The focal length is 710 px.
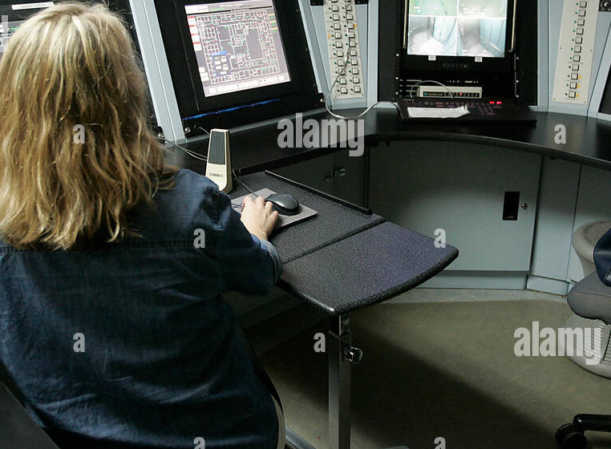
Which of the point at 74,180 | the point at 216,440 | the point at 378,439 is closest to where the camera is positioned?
the point at 74,180

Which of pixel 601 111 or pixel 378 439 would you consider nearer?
pixel 378 439

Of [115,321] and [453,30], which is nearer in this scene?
[115,321]

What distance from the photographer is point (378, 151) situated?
2.97 meters

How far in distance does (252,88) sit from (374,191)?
77cm

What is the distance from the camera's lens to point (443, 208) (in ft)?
9.91

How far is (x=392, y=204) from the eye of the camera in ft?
10.0

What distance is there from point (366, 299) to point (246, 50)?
1336 mm

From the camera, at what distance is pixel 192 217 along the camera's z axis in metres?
1.12

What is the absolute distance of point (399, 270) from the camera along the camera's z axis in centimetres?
158

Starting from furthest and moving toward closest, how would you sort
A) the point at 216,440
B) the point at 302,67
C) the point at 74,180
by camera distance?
the point at 302,67 → the point at 216,440 → the point at 74,180

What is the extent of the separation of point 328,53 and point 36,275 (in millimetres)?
1904

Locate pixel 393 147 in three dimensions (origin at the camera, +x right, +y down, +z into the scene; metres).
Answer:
(0.37, -0.32, 2.95)

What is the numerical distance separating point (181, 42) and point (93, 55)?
1364 mm

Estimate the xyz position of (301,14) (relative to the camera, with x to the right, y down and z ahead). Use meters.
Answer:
(-0.02, -0.81, 2.68)

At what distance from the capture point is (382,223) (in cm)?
181

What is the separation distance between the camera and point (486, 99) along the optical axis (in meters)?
2.85

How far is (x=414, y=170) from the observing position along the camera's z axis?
9.75 ft

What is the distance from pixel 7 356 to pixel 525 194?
2.28m

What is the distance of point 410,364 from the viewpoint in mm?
2650

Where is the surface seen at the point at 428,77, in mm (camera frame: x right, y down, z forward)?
(504, -601, 2863)

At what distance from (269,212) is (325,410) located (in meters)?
0.94

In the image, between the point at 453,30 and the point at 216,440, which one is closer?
the point at 216,440
